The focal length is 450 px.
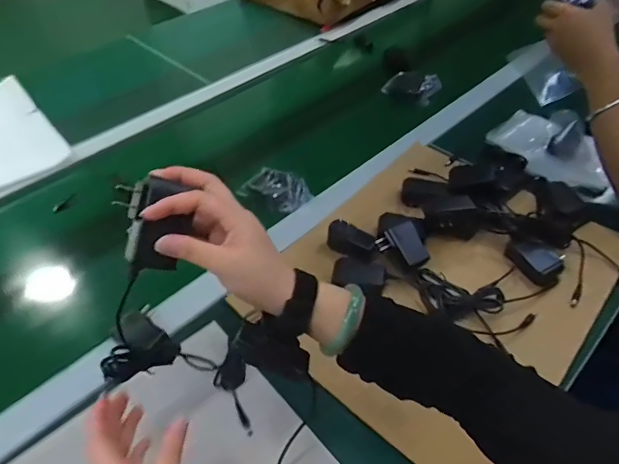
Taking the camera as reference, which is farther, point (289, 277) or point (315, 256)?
point (315, 256)

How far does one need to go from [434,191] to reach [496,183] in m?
0.093

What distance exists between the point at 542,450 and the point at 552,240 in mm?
381

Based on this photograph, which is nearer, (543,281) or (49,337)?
(543,281)

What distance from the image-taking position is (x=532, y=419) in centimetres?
36.4

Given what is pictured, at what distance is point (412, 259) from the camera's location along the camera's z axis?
2.045 feet

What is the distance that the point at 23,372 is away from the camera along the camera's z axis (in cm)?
73.2

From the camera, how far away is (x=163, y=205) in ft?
1.128

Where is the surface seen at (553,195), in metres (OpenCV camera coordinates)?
(0.407, -0.061, 0.751)

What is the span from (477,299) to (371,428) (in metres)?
0.215

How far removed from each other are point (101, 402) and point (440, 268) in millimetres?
484

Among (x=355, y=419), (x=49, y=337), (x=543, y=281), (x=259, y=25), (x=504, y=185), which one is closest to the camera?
(x=355, y=419)

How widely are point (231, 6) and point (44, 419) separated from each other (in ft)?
6.225

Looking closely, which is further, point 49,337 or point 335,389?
point 49,337

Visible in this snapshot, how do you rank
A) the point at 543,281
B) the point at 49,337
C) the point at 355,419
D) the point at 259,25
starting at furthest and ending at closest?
the point at 259,25 > the point at 49,337 > the point at 543,281 > the point at 355,419

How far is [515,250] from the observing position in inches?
25.64

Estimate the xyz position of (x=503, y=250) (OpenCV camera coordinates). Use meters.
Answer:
(0.285, 0.027, 0.661)

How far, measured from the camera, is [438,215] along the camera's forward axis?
668 millimetres

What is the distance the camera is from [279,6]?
4.318 ft

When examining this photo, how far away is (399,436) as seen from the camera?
486 mm

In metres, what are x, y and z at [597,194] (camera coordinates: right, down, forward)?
(0.483, -0.063, 0.753)

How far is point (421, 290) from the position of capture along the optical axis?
60.7 centimetres

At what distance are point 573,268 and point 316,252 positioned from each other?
374mm
